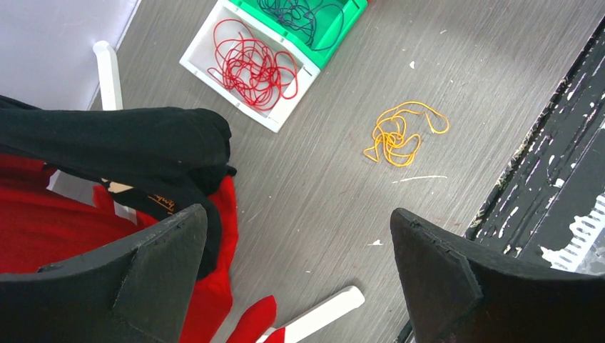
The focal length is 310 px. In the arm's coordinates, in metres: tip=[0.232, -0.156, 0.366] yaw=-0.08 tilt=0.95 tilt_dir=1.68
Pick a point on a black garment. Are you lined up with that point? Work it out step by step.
Black garment: at (156, 149)
Where the gripper would land if lowered straight down: (354, 196)
Offset right in the picture ≈ -0.136 m
Offset up in the picture ≈ 0.042 m
Picture right, in the arm's axes = (cos(yaw), sin(yaw)) = (cos(-0.08), sin(-0.08)) = (0.997, -0.080)
Picture up, in the arm's axes = (-sin(yaw), cos(yaw)) = (0.080, 0.997)
Move = offset right · picture right + offset up · picture up = -0.136 · (0.997, -0.080) + 0.042 · (0.080, 0.997) = (-0.132, 0.053) m
New position = tip + move = (0.232, -0.156) + (-0.132, 0.053) = (0.100, -0.103) m
Length of the move = √((-0.132)² + 0.053²) = 0.142 m
Lined up (within 0.02 m)? 0.142 ≥ 0.02, so no
